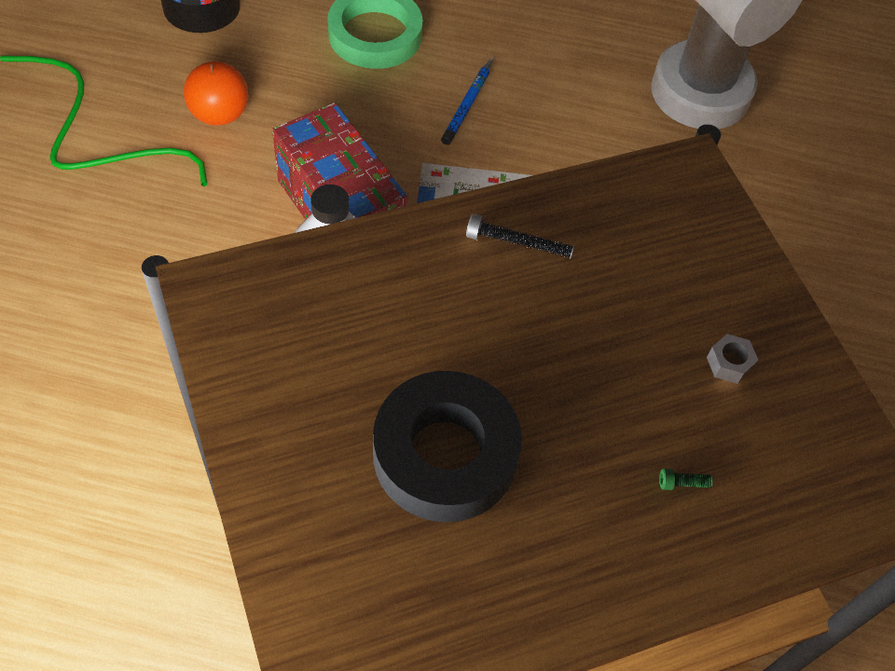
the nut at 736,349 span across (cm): 2.4
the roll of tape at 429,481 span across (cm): 6.3
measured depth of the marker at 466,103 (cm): 115.5
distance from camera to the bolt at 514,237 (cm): 52.9
